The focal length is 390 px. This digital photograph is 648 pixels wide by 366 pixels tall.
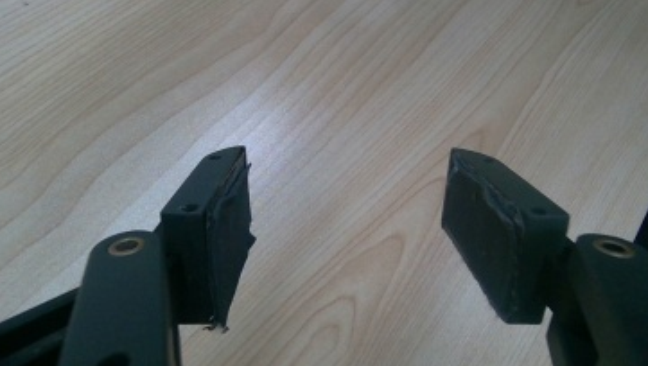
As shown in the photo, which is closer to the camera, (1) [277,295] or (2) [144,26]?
(1) [277,295]

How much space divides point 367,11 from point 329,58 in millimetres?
43

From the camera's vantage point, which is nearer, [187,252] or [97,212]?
[187,252]

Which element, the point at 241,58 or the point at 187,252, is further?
the point at 241,58

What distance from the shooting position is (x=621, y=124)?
23.5 centimetres

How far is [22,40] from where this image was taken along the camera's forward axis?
18.0 cm

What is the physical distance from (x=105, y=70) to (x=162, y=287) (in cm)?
15.8

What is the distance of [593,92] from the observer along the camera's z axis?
240 millimetres

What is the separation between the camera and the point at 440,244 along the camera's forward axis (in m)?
0.185

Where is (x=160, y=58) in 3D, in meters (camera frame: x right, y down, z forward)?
(-0.080, -0.061, 0.191)

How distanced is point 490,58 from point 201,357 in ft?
0.726

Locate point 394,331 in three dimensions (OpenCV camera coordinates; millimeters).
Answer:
(30, 64, 167)

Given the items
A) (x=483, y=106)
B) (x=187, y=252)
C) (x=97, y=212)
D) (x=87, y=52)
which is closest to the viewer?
(x=187, y=252)

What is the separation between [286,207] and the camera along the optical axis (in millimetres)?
177

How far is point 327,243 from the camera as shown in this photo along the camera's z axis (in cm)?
17.5

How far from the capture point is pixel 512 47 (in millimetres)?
240

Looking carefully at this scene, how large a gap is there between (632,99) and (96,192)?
30.7cm

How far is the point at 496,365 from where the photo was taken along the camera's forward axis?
0.560ft

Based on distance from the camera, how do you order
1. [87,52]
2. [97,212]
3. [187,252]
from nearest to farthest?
[187,252], [97,212], [87,52]

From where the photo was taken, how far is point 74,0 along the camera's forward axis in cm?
19.2

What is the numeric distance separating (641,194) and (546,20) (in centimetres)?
12.3

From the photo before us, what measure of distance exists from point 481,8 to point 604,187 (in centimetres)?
13.0

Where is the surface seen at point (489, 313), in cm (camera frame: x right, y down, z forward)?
(7.6, 6.0, 17.8)
